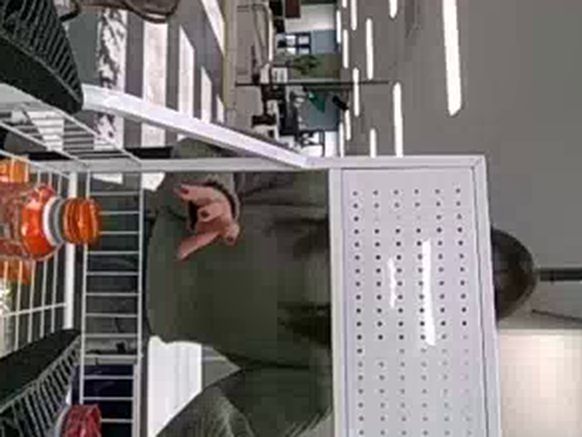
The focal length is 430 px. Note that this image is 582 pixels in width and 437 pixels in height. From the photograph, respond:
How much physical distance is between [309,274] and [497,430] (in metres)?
0.336

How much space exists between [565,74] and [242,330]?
104.21 inches

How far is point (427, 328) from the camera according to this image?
528 millimetres

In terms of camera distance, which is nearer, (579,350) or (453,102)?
(579,350)

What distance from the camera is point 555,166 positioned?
2606 mm

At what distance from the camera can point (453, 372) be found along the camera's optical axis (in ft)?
1.719

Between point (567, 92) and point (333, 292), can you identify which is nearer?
point (333, 292)

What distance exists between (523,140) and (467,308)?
2.816m

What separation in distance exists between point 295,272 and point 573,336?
188.5 cm

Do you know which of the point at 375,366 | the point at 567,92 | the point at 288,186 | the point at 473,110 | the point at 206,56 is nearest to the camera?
the point at 375,366

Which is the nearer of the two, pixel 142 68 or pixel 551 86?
pixel 551 86

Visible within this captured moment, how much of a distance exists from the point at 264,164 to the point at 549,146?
265.2cm

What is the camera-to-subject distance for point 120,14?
273.4cm

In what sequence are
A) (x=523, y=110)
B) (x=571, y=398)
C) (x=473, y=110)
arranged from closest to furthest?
(x=571, y=398), (x=523, y=110), (x=473, y=110)

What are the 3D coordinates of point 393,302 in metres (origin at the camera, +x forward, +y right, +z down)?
(0.530, 0.121, 0.101)

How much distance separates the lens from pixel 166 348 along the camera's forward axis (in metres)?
1.280

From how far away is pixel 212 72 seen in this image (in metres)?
5.356

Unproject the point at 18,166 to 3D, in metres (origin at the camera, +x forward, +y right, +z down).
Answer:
(0.510, -0.341, -0.065)

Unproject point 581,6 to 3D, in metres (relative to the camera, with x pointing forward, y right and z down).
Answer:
(2.488, 1.573, -1.154)

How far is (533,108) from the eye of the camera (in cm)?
285.9

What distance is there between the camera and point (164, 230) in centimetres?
74.8

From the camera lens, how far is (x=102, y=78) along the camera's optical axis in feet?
8.034

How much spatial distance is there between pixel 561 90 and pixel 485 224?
2547 millimetres
